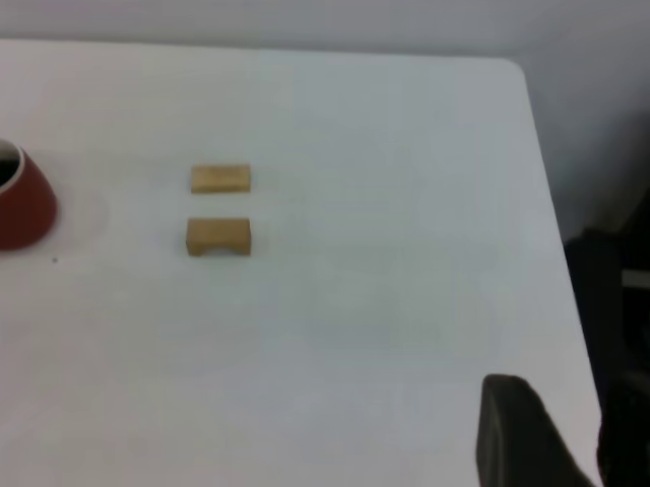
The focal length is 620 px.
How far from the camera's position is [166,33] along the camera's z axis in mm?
796

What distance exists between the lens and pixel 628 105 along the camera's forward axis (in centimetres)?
87.7

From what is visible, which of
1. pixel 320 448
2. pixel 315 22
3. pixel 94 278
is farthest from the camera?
pixel 315 22

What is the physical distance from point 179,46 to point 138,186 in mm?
232

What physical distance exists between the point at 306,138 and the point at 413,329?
26.7 cm

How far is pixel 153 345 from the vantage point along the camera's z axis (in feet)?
1.877

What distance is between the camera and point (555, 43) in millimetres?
799

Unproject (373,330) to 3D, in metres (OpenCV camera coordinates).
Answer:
(0.052, 0.078, 0.592)

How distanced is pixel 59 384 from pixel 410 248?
14.17 inches

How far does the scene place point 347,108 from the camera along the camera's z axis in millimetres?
757

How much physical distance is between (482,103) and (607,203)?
1.378 feet

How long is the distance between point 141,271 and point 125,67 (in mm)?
302

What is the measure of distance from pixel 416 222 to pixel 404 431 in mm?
229

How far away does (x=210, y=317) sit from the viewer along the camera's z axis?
1.939 ft

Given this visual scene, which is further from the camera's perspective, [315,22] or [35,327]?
[315,22]

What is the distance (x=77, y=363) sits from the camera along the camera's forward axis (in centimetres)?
55.8

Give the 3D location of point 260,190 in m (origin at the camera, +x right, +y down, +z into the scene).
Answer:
(-0.065, -0.065, 0.680)

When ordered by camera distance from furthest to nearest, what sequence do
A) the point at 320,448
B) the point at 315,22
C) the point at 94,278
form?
the point at 315,22
the point at 94,278
the point at 320,448

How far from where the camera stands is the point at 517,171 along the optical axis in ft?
2.347

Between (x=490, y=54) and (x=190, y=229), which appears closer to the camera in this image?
(x=190, y=229)

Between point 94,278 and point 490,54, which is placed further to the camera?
point 490,54

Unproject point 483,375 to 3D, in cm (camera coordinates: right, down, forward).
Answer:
(15.2, 11.8, 57.4)

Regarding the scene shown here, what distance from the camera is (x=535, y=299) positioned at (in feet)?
2.040
